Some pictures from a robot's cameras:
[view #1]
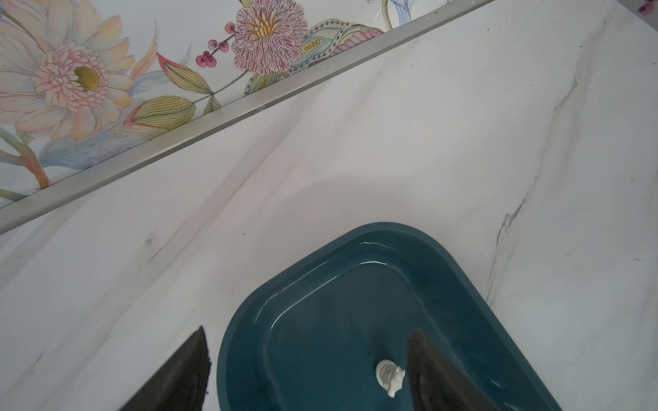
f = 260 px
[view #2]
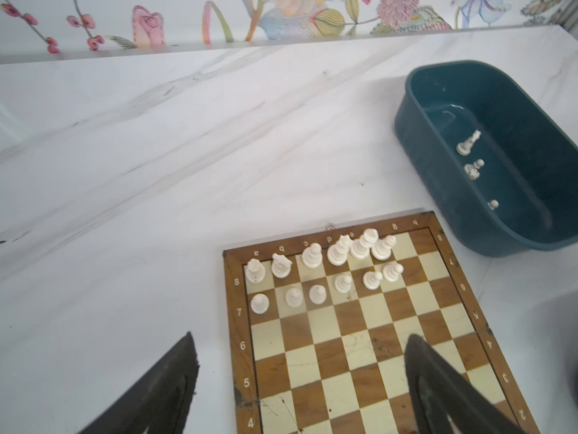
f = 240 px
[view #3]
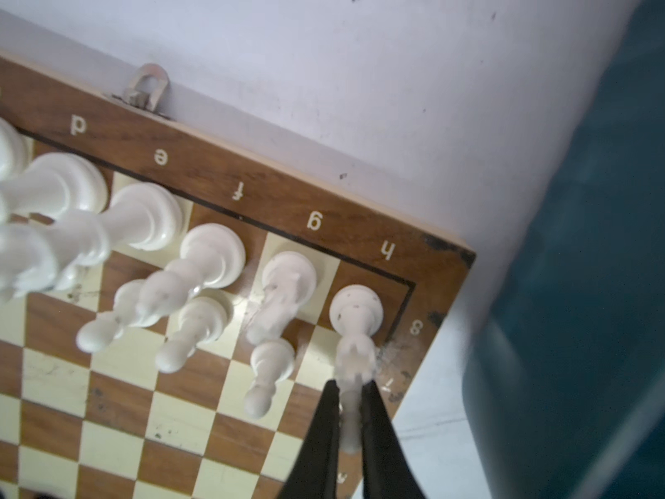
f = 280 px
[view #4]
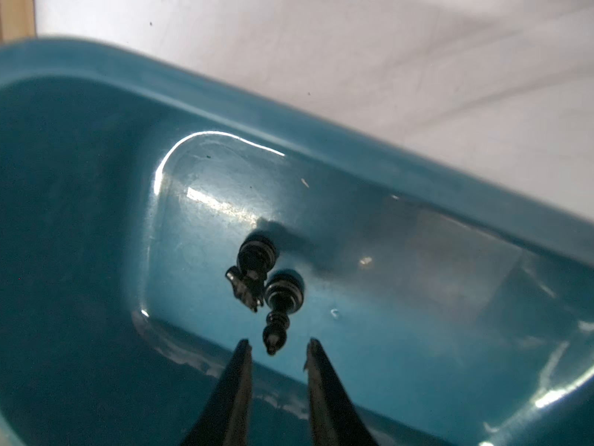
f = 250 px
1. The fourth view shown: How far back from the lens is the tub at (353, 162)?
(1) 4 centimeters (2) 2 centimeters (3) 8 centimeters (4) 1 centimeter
1
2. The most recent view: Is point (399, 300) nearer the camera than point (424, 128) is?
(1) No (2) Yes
1
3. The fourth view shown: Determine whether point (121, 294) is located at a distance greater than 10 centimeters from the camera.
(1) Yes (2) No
1
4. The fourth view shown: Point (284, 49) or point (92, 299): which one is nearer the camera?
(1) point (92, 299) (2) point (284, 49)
2
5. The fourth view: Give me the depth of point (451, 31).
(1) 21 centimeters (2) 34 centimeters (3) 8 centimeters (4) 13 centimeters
3
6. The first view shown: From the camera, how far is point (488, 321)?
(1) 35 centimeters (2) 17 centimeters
2
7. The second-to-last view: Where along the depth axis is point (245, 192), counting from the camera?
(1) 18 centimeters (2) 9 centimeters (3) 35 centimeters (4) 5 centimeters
2
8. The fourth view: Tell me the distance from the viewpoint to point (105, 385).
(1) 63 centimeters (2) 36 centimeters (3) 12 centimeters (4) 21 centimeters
3
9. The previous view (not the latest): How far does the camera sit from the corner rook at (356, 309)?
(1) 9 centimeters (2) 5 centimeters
1
